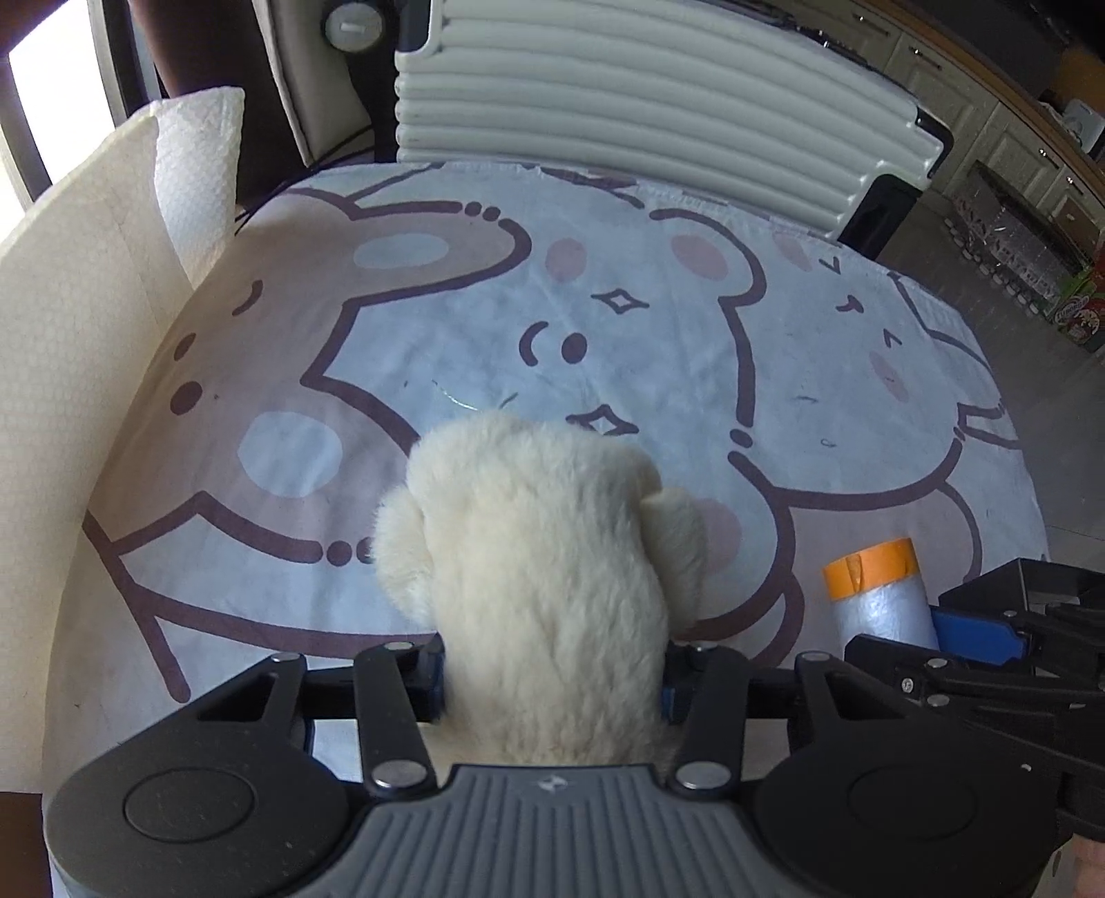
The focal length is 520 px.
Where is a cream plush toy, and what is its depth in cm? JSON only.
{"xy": [543, 547], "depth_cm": 11.0}
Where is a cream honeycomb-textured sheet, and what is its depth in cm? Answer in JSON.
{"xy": [166, 201], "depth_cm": 23.0}
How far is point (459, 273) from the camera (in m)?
0.306
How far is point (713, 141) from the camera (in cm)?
32.9
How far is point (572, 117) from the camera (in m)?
0.324
